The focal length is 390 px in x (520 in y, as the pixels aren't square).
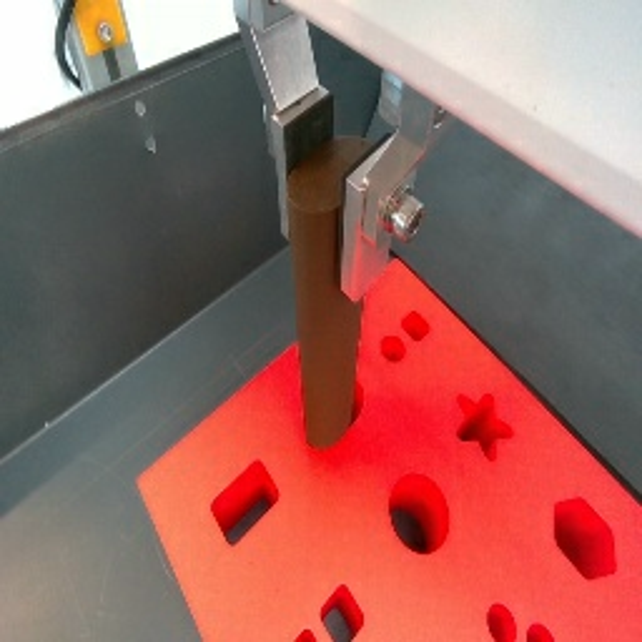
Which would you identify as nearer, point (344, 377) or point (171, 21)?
point (344, 377)

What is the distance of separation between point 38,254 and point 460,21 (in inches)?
10.90

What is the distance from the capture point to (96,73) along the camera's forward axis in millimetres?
293

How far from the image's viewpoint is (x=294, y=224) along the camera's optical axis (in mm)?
124

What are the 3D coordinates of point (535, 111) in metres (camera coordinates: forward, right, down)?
(0.065, 0.037, -0.026)

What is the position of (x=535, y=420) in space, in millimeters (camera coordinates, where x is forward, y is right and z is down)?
(258, 147, 49)

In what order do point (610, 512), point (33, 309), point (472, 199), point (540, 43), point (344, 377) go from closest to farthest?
point (540, 43)
point (344, 377)
point (610, 512)
point (33, 309)
point (472, 199)

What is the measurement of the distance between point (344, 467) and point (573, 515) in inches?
5.66

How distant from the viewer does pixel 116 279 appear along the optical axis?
293 mm

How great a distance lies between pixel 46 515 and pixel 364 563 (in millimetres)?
216

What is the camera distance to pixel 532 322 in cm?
32.1

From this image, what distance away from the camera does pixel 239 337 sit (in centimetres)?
34.1

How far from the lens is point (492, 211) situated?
341 millimetres

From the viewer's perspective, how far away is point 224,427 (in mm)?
247

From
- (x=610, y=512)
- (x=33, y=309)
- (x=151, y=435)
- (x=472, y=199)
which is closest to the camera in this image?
(x=610, y=512)

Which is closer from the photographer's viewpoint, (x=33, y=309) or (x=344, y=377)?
(x=344, y=377)

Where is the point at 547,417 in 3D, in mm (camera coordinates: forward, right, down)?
(259, 156, 48)

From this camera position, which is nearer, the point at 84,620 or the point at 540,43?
the point at 540,43

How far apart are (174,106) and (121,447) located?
7.54 inches

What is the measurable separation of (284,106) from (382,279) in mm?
203

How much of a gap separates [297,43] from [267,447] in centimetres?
17.6

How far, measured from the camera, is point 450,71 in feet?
0.23

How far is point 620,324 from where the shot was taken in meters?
0.29
